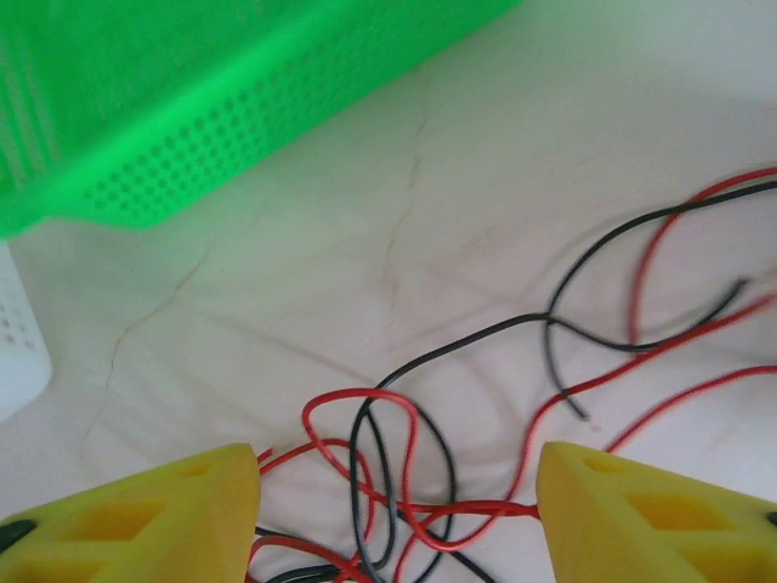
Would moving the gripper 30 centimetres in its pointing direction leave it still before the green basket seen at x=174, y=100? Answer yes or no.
No
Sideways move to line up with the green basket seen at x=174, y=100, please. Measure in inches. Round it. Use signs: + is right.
-3
